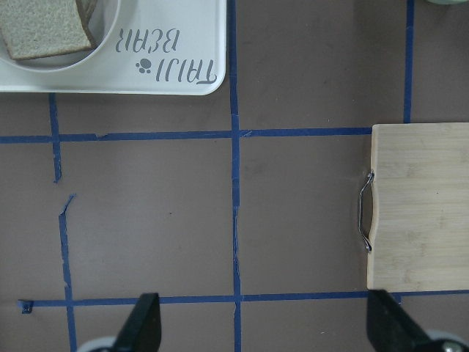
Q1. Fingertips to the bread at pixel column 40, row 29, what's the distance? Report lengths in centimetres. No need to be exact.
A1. 43 centimetres in a straight line.

